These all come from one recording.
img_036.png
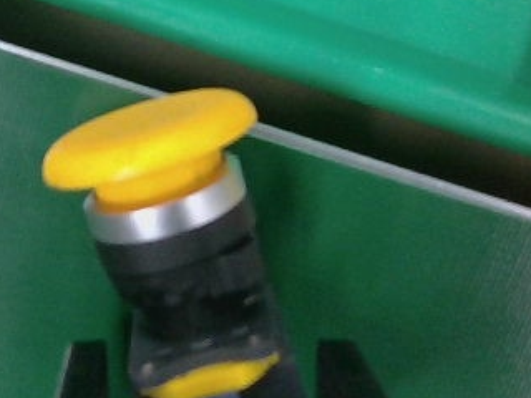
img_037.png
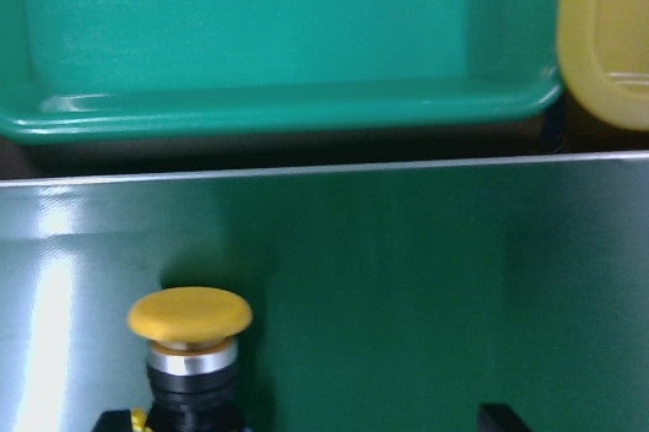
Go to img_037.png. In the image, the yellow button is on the left.
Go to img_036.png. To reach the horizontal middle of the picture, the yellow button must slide right.
